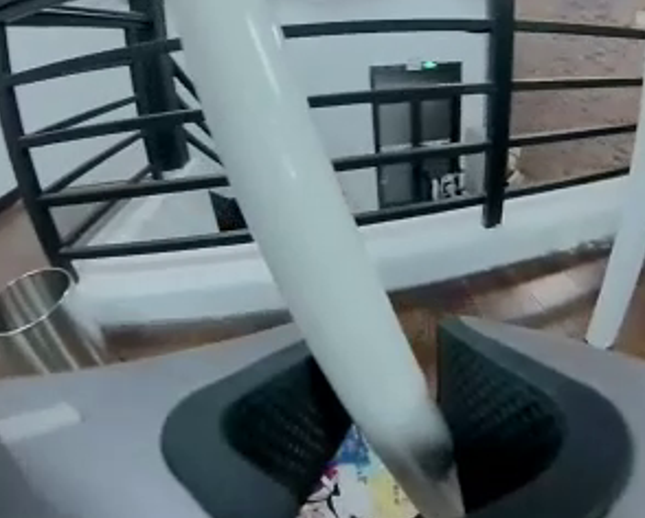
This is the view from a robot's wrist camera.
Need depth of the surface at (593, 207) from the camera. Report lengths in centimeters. 92.9cm
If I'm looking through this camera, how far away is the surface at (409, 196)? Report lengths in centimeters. 672.6cm
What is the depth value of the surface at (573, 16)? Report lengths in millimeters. 2629mm
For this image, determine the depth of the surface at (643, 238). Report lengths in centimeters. 46.1cm
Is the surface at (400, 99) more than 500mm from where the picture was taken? yes
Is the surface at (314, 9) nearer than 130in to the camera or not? no
